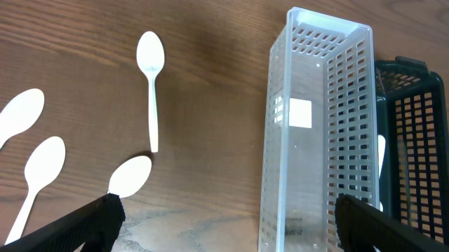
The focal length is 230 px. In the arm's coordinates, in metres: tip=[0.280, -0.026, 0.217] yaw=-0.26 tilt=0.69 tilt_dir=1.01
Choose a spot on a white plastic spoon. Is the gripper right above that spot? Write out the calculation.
White plastic spoon: pixel (21, 112)
Spot straight below the gripper: (184, 181)
Error right in the picture ≈ -0.205 m
Error up in the picture ≈ 0.082 m
Picture right, in the arm's axes = (cos(yaw), sin(yaw)) = (cos(-0.26), sin(-0.26)) = (0.966, -0.257)
Picture up, in the arm's axes = (-sin(yaw), cos(yaw)) = (0.257, 0.966)
Move = error right × picture right + error up × picture up = -0.205 × (0.966, -0.257) + 0.082 × (0.257, 0.966) = (-0.177, 0.132) m
New position = tip + move = (0.280, -0.026) + (-0.177, 0.132) = (0.103, 0.106) m
Distance to move = √((-0.177)² + 0.132²) = 0.221 m
Lined up (within 0.02 m)? 0.221 ≥ 0.02, so no
